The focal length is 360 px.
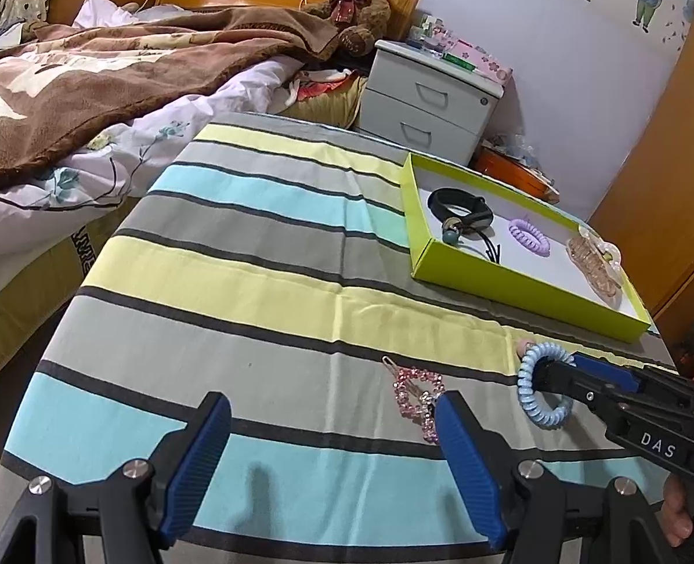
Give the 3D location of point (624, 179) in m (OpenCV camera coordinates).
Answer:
(1.109, -0.428, 1.062)

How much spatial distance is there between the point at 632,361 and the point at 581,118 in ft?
4.394

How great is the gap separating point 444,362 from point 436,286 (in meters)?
0.066

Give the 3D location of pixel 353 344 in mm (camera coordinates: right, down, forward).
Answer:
(4, 34, 191)

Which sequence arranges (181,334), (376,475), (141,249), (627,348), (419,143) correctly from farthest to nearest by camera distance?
(419,143)
(627,348)
(141,249)
(181,334)
(376,475)

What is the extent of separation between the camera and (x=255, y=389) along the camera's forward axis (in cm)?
15.7

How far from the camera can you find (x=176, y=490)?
6.5 cm

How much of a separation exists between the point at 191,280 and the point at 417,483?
161 millimetres

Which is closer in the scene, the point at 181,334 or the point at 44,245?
the point at 181,334

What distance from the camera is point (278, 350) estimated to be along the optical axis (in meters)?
0.176

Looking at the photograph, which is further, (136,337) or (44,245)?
(44,245)

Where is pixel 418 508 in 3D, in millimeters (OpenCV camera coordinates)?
(33, 101, 135)

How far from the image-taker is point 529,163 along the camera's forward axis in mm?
1257

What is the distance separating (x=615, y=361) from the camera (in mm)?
258

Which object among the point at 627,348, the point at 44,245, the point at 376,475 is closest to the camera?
the point at 376,475

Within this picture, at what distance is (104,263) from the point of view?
0.179 meters

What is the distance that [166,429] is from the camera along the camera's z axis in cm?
13.0

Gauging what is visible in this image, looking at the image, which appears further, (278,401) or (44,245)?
(44,245)

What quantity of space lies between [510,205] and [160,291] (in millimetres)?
350

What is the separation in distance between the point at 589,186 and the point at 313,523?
1656mm

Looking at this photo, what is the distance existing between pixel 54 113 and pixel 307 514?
614 millimetres

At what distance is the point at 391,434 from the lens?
160 mm

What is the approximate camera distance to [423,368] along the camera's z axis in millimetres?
194
